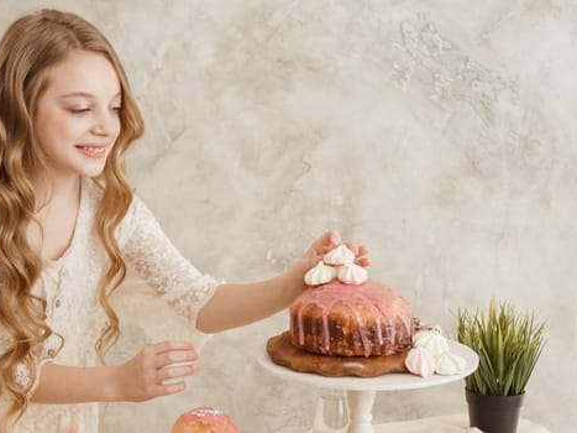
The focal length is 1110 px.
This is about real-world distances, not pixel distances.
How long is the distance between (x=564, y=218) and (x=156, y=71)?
856 mm

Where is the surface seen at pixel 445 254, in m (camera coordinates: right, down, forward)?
(0.31, 0.07, 2.15)

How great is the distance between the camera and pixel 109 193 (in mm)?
1628

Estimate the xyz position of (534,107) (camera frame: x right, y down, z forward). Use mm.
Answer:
(479, -214, 2133)

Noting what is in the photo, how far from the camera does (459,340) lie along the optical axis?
1897mm

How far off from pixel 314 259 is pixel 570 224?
0.78 m

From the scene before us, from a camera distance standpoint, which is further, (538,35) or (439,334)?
(538,35)

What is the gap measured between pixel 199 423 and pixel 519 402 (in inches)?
27.1

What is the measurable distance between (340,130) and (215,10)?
0.31 m

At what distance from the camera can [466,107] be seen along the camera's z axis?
210 cm

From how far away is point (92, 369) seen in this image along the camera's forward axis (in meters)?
1.47

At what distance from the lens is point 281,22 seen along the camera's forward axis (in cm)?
198

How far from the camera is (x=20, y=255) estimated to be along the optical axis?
1509mm

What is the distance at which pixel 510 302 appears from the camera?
86.4 inches

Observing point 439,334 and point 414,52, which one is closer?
point 439,334

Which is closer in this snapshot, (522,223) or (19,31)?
(19,31)

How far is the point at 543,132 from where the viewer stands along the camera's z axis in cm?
215

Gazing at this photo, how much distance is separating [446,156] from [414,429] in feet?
1.75

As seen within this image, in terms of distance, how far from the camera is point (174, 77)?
1.95 metres

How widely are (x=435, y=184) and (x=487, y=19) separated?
33 cm

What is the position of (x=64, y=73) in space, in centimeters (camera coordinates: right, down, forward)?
(-29, -19, 149)
